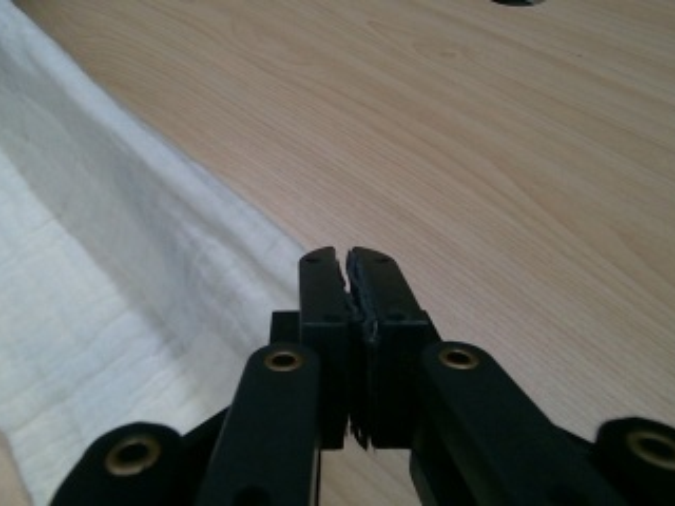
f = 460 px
* **lens-to-pixel (399, 319) distance:** 7.7 centimetres.
* **the towel seen at (17, 243) range from camera:** 19.7 centimetres.
* **pixel (490, 391) camera range:** 6.4 centimetres.
